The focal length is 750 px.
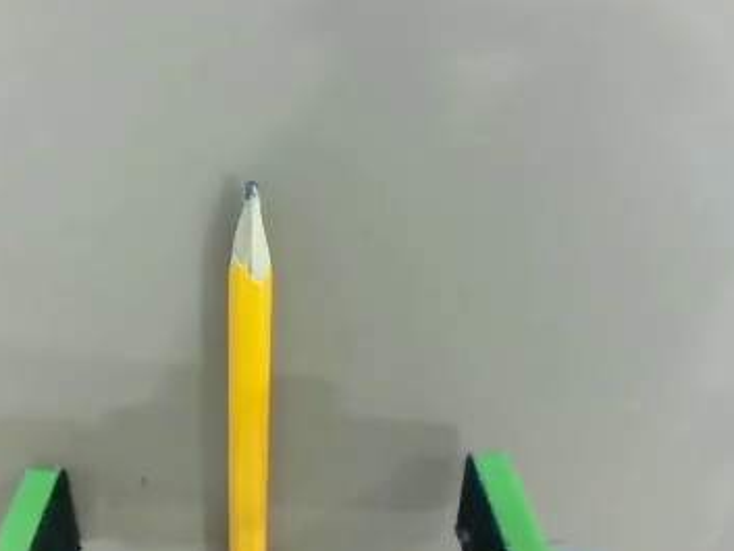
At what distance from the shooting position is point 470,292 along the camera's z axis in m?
0.146

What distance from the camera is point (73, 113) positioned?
0.386 ft

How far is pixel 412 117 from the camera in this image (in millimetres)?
131

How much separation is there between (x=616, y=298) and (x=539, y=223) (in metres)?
0.026

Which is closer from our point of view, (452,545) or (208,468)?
(208,468)

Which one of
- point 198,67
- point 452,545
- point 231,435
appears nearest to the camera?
point 198,67

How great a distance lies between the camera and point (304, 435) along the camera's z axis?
14.9 cm

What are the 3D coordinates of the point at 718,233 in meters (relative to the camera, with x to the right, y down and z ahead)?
(0.078, -0.009, 0.155)

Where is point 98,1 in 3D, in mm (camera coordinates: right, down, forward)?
(-43, -45, 112)

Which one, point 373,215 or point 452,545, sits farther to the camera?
point 452,545

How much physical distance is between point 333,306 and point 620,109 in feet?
0.221

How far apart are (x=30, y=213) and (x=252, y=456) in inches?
2.45

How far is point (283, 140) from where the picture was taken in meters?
0.127

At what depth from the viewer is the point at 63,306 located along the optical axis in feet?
0.423

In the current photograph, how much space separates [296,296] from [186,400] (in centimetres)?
3.0

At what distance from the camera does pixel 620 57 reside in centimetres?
13.6

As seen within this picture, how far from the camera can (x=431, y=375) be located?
15.0cm

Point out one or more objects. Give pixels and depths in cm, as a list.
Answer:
- flat-lying yellow pencil [250,458]: 14.2 cm
